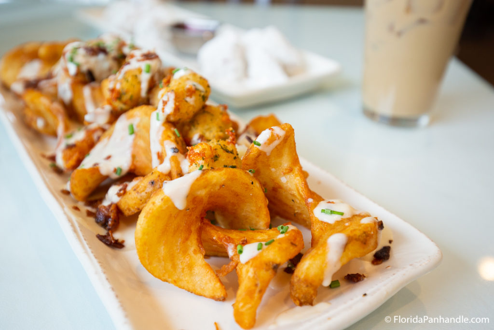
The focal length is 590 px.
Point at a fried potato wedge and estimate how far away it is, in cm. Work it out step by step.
Position in the image: (184, 225)
Opposite edges: (153, 274), (239, 168)
Size in pixels = √((239 - 153)² + (274 - 168)²) = 136 px
True size ≈ 6.1 cm
Distance from the camera = focal length · true size / size in pixels = 590 · 6.1 / 136 = 26.5 cm
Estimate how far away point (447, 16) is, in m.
0.391
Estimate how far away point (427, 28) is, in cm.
39.7
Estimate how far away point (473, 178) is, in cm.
38.6
